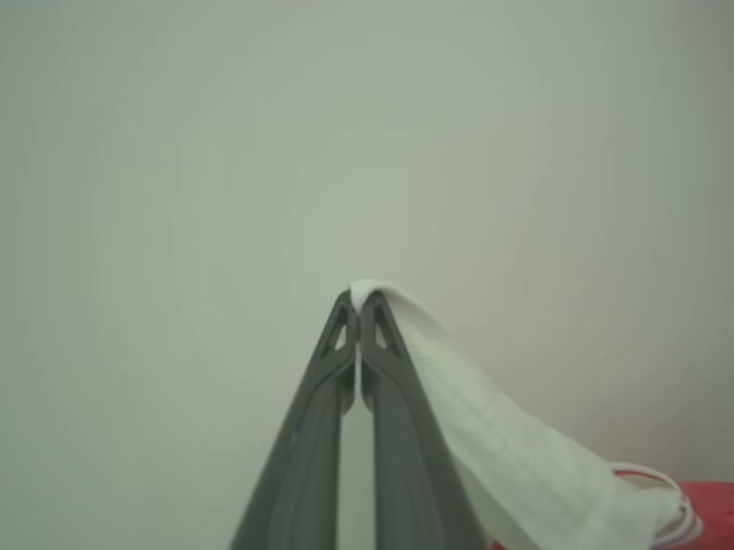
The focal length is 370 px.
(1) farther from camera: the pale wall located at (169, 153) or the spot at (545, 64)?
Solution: the spot at (545, 64)
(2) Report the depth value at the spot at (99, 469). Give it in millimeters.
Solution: 235 mm
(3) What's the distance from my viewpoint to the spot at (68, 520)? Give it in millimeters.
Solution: 227 mm
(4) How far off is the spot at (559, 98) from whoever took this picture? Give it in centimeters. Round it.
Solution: 40 cm
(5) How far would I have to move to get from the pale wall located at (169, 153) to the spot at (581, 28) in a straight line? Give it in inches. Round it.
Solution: 17 in
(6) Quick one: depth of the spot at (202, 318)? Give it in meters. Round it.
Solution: 0.26 m
